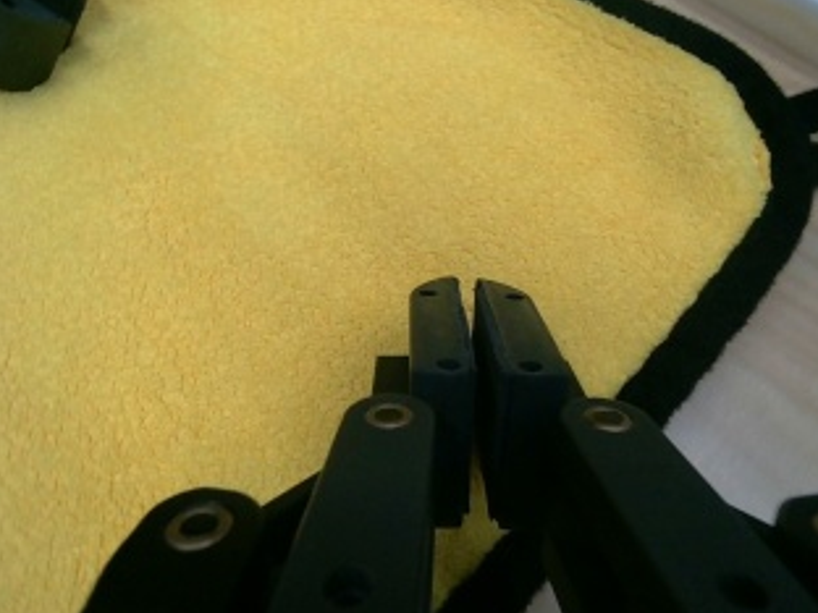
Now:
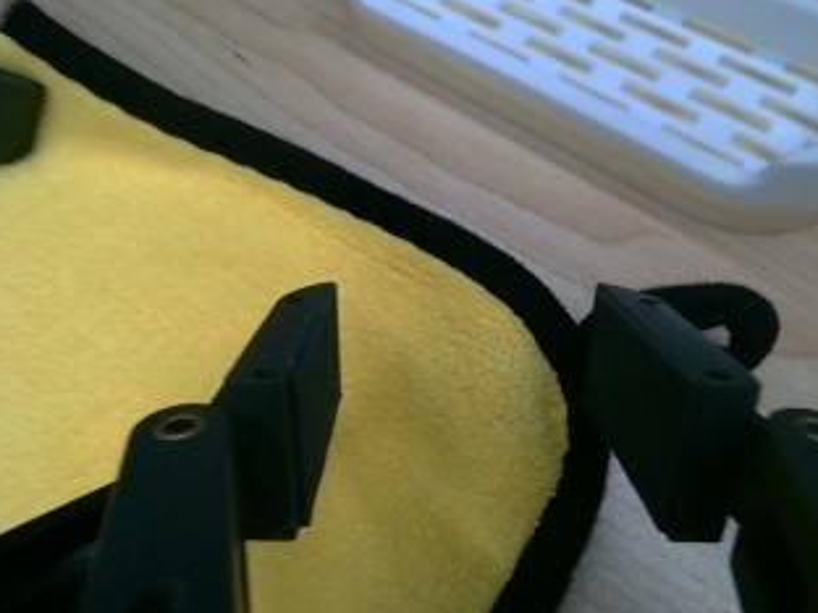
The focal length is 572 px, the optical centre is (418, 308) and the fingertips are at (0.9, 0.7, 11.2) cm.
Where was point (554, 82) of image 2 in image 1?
out of view
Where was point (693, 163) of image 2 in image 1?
out of view
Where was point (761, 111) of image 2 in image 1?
out of view
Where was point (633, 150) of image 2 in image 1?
[792, 3]
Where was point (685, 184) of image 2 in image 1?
out of view
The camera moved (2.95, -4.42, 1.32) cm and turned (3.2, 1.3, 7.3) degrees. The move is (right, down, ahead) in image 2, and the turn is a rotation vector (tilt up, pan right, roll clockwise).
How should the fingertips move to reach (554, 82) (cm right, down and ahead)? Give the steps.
Match in image 1: out of view, so can't triangulate
Depth ≈ 15.2 cm
Right of the camera = (x - centre x) × depth / focal length = (554 - 418) × 15.2 / 572 = 3.6 cm
Down from the camera = (y - centre y) × depth / focal length = (82 - 308) × 15.2 / 572 = -6.0 cm
Offset = (right, down, depth) - fingertips = (3.6, -6.0, 15.2) - (0.9, 0.7, 11.2) = (2.7, -6.7, 4.0) cm
Between the fingers? no
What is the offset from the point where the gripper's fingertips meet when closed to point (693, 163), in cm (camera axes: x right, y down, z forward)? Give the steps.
Match in image 1: out of view, so can't triangulate
Depth ≈ 13.8 cm
Right of the camera = (x - centre x) × depth / focal length = (693 - 418) × 13.8 / 572 = 6.6 cm
Down from the camera = (y - centre y) × depth / focal length = (163 - 308) × 13.8 / 572 = -3.5 cm
Offset = (right, down, depth) - fingertips = (6.6, -3.5, 13.8) - (0.9, 0.7, 11.2) = (5.7, -4.2, 2.6) cm
Between the fingers? no
